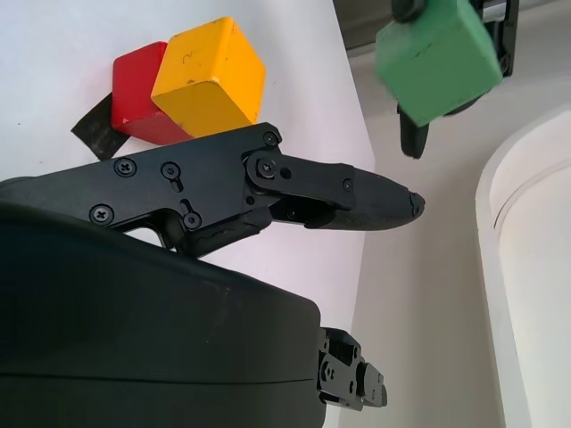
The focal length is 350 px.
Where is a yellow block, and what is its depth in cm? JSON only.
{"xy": [209, 84], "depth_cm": 18.0}
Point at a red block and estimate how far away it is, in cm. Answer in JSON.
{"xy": [136, 116], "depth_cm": 21.9}
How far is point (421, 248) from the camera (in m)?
1.016
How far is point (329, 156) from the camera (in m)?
0.641
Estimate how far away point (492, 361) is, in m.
0.719
